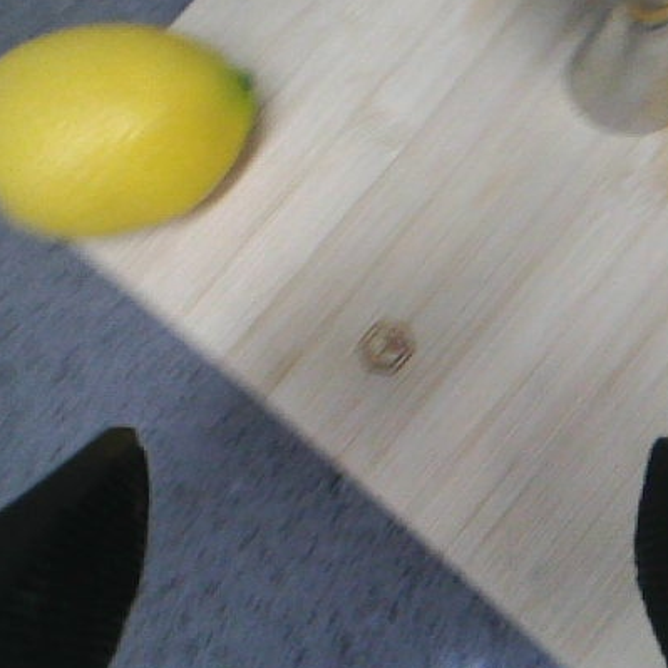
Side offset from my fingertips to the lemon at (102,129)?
8.0 cm to the left, roughly.
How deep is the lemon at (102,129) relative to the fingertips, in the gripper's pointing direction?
The lemon at (102,129): 13.2 cm.
